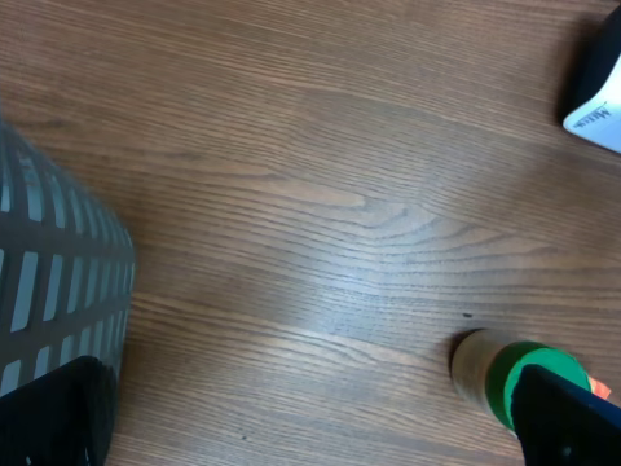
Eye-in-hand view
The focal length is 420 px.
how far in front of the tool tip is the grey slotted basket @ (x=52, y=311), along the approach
Roughly 7.1 centimetres

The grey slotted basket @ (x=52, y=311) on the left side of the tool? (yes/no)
Yes

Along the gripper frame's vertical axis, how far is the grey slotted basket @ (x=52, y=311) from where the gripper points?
Down by 3.3 centimetres

